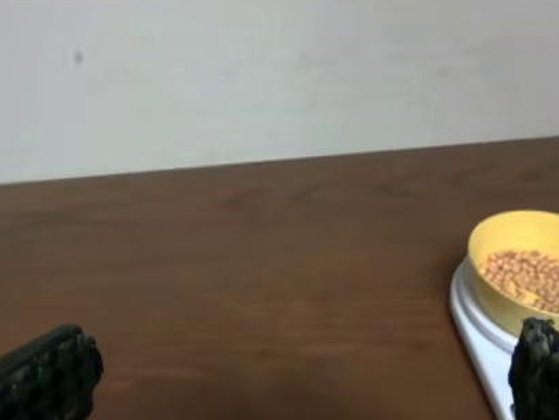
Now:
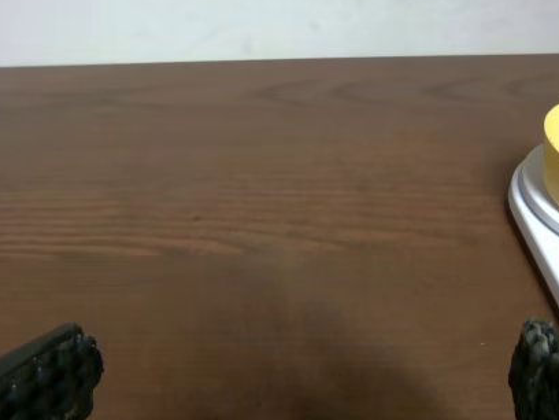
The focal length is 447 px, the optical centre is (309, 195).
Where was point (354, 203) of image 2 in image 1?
[313, 316]
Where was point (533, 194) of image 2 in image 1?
[468, 301]
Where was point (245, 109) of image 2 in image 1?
[211, 219]
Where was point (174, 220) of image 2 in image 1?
[149, 346]
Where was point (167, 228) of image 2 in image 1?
[142, 355]
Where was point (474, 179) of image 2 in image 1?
[420, 281]
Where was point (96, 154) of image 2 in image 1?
[71, 278]
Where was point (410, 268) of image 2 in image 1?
[365, 380]
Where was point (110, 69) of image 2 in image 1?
[81, 181]
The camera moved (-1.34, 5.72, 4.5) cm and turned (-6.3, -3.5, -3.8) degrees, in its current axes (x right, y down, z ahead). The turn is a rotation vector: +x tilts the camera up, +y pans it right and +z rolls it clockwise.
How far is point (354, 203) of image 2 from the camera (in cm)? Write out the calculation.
Same point in image 1: (313, 316)
Lens distortion: small
Corrected for the turn = (313, 316) rotated by (6.3, 3.5, 3.8) degrees = (334, 266)
Shift in y = 266 - 203 = 63 px
Pixels from centre = 266 - 195 = 71 px
Depth = (focal length * move down - pixels from centre * move ahead) / shift = (447 * 5.72 - 71 * 4.5) / 63 = (2556.84 - 319.5) / 63 = 2237.34 / 63 = 35.5 cm
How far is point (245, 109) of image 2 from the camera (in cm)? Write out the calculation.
Same point in image 1: (211, 219)
Lens distortion: small
Corrected for the turn = (211, 219) rotated by (6.3, 3.5, 3.8) degrees = (239, 164)
Shift in y = 164 - 109 = 55 px
Pixels from centre = 164 - 195 = -31 px
Depth = (focal length * move down - pixels from centre * move ahead) / shift = (447 * 5.72 - (-31) * 4.5) / 55 = (2556.84 - (-139.5)) / 55 = 2696.34 / 55 = 49.0 cm
